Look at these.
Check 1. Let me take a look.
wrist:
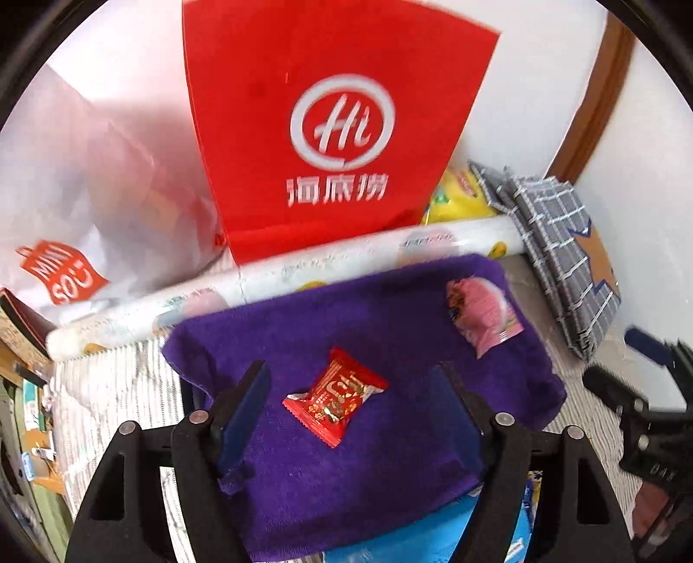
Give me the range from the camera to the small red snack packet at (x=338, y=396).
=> 19.7 cm.
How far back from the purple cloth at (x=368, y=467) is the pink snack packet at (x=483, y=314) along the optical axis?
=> 3.5 cm.
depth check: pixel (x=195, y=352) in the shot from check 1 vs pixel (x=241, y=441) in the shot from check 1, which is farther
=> Pixel (x=195, y=352) in the shot from check 1.
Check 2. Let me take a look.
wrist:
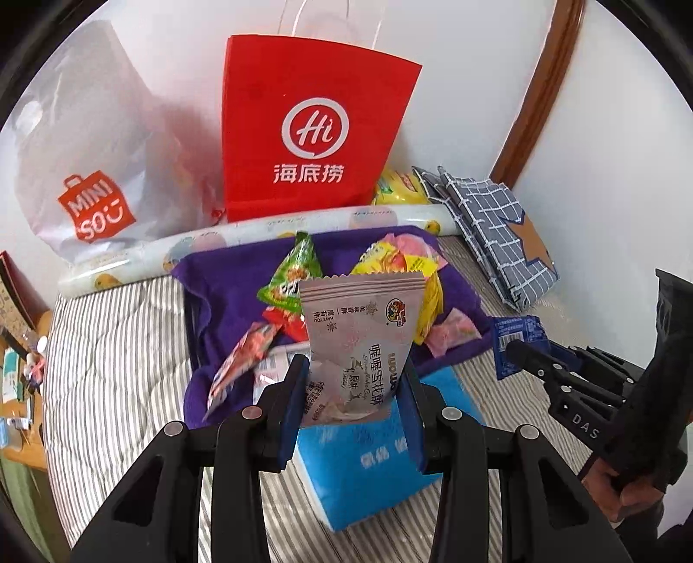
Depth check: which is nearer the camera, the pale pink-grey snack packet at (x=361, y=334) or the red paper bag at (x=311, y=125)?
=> The pale pink-grey snack packet.
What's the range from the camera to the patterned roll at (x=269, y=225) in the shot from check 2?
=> 30.6 cm.
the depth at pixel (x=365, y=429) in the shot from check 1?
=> 20.3 cm.
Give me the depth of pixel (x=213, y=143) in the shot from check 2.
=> 32.3 cm.
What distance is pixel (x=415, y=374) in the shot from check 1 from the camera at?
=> 23.5 cm.
